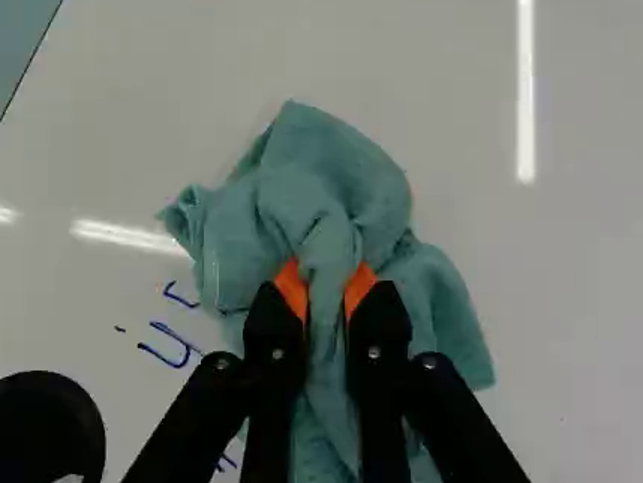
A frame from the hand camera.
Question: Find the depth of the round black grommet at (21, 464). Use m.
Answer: about 0.193 m

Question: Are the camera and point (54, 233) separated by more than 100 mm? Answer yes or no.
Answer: yes

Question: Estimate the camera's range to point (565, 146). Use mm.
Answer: about 252 mm

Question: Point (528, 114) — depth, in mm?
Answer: about 257 mm

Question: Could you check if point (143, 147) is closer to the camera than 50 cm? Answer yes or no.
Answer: yes

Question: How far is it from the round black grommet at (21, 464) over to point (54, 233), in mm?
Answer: about 127 mm

